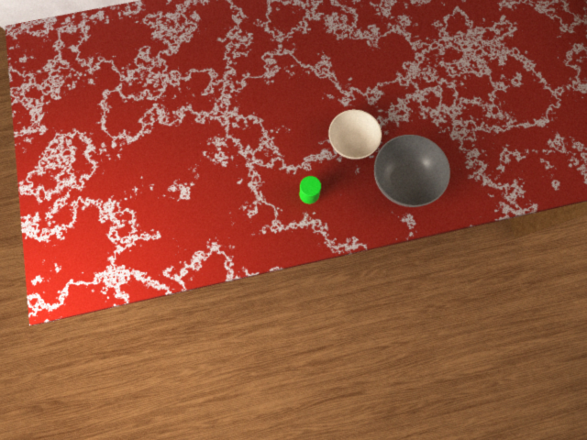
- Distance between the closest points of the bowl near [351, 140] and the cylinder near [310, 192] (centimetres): 9.2 centimetres
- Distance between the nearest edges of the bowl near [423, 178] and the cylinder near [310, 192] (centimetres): 12.9 centimetres
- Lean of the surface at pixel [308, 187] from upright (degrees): 90 deg
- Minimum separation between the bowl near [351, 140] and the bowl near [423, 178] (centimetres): 1.4 centimetres
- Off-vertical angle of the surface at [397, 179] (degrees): 90 deg
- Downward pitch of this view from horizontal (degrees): 77 deg
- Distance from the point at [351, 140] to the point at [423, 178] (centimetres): 20.4 centimetres
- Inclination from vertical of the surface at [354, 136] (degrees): 89 deg
